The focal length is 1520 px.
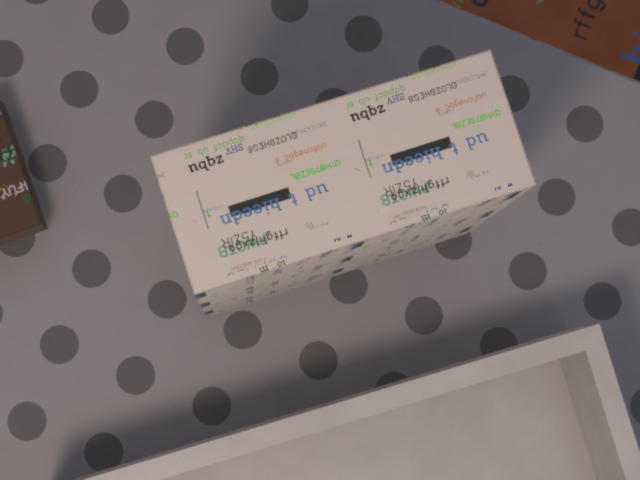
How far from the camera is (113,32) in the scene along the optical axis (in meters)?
0.856

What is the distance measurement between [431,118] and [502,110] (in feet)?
0.101

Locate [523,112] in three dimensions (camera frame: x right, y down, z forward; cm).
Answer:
(11.6, -7.2, 86.3)

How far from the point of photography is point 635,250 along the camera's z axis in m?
0.858

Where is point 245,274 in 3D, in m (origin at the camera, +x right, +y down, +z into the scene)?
(-0.031, 0.015, 0.640)

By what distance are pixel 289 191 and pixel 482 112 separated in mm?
90

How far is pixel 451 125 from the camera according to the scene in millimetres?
650

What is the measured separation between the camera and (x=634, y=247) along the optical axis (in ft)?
2.817

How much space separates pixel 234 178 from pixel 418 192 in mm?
78

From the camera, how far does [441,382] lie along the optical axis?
2.529 ft

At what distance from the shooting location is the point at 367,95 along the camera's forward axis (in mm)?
650

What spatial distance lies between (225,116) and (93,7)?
0.097 m

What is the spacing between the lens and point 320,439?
0.837 m

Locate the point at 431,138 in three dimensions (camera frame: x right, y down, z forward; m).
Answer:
(0.048, -0.043, 0.649)

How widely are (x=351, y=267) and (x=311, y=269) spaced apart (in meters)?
0.093

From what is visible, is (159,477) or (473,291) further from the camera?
(473,291)

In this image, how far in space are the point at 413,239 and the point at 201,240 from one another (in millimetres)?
147

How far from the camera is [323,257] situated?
673 mm

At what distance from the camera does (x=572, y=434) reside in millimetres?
843

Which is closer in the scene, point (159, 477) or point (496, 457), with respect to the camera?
point (159, 477)
